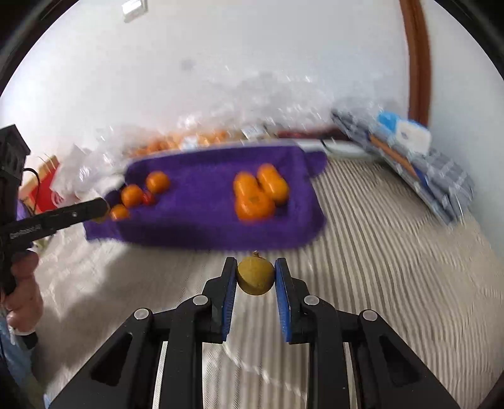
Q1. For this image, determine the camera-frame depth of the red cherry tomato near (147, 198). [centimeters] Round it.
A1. 28 centimeters

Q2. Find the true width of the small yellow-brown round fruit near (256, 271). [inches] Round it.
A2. 1 inch

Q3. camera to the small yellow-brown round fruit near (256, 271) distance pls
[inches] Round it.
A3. 4 inches

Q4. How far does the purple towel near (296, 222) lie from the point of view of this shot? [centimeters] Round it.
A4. 18 centimeters

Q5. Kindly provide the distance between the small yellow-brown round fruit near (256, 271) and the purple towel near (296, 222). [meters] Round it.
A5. 0.09 meters

